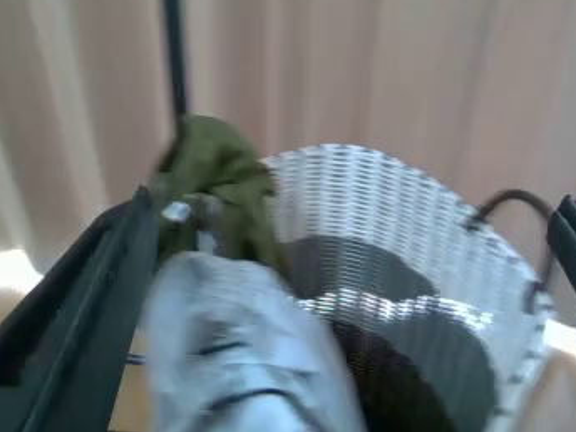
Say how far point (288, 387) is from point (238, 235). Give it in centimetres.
About 17.6 cm apart.
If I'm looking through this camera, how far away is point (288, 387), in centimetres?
Looks like 38.7 cm.
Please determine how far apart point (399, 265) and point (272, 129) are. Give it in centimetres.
About 36.2 cm.
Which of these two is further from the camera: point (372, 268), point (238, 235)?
Point (372, 268), I'd say.
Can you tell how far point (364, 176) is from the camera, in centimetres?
71.8 cm.
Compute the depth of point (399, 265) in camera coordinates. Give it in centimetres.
That's 70.3 cm.
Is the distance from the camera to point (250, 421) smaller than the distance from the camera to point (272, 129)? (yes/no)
yes
